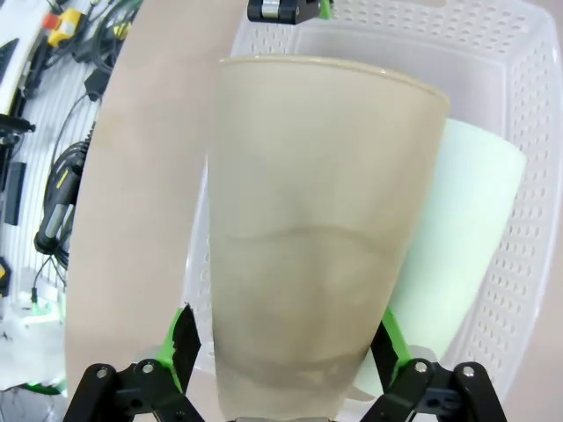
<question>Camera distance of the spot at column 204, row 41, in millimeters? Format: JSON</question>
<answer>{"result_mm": 284}</answer>
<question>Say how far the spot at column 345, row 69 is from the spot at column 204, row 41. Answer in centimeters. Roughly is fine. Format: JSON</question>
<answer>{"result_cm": 28}</answer>
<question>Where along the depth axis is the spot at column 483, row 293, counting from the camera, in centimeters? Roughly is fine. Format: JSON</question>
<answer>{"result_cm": 21}</answer>
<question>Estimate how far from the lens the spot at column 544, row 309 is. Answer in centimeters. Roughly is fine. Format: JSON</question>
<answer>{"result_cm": 19}</answer>
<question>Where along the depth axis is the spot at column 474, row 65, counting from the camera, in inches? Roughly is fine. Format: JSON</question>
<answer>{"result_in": 9}</answer>
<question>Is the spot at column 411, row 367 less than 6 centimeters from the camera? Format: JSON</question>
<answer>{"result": false}</answer>
